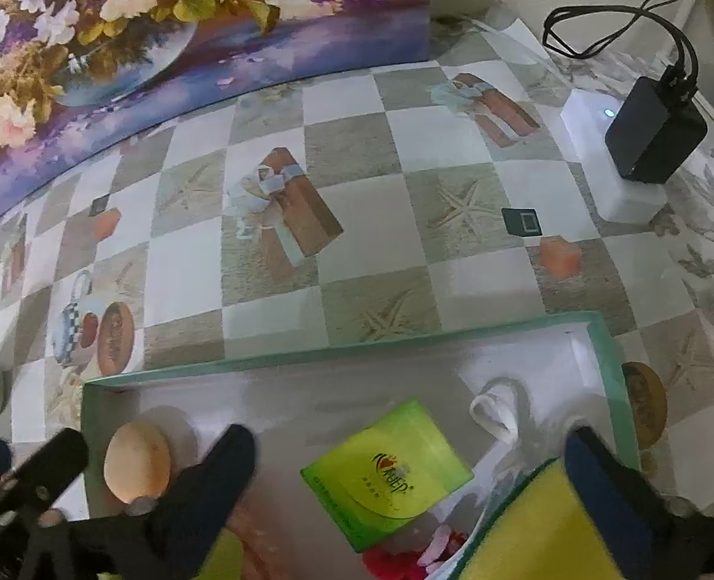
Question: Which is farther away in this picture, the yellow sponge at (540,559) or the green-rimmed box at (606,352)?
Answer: the green-rimmed box

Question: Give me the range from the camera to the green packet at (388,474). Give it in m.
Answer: about 0.146 m

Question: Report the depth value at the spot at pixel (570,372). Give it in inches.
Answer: about 6.9 in

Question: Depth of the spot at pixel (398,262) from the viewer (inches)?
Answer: about 8.4 in

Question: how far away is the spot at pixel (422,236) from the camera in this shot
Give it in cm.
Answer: about 21.9 cm

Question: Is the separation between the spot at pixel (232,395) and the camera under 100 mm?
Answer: no

